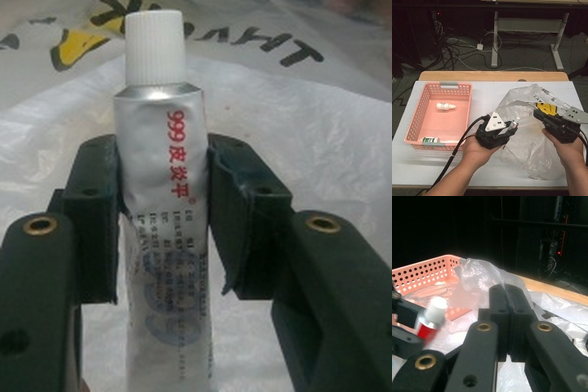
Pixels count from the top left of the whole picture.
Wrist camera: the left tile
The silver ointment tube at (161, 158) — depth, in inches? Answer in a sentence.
The distance from the camera to the silver ointment tube at (161, 158) is 3.5 in.
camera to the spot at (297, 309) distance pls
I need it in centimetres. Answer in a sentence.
The spot at (297, 309) has a depth from the camera of 7.6 cm.
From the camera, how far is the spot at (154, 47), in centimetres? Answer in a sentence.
From the lens, the spot at (154, 47) is about 8.1 cm away.
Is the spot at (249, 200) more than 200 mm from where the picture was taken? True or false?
false
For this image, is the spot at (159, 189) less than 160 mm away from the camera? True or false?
true
